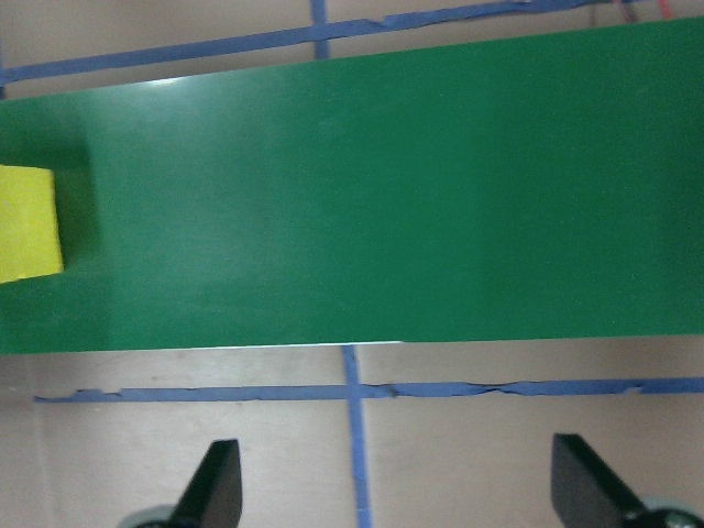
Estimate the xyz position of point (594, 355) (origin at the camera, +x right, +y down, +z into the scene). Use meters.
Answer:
(0.150, 0.058, 0.321)

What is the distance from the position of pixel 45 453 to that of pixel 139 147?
27.1 centimetres

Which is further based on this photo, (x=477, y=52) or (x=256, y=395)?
(x=256, y=395)

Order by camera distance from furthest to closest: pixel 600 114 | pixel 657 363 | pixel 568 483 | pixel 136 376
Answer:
pixel 136 376, pixel 657 363, pixel 600 114, pixel 568 483

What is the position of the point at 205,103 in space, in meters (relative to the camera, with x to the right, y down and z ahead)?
(-0.081, -0.085, 0.272)

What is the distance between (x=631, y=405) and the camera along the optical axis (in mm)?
320

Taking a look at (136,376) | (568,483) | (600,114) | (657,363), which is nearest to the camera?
(568,483)

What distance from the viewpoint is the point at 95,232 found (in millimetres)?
289

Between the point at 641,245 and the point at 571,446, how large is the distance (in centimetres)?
14.7

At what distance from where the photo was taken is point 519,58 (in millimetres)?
245

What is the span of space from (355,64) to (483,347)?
19.1 cm

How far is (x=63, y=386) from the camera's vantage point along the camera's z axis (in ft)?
1.27

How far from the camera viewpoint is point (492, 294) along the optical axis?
0.26 meters

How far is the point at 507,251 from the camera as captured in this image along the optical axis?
0.836ft

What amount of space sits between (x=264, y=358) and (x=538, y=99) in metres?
0.24

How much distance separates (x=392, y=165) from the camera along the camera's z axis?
26.0 cm

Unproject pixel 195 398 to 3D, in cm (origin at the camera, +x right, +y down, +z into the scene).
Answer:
(-11.7, 9.8, 36.8)

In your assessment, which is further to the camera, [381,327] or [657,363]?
[657,363]

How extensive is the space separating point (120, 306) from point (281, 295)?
95 millimetres

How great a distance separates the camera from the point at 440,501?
347 mm

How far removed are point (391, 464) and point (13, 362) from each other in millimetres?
297

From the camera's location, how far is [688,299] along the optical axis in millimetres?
241

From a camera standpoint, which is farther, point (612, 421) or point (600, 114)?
point (612, 421)
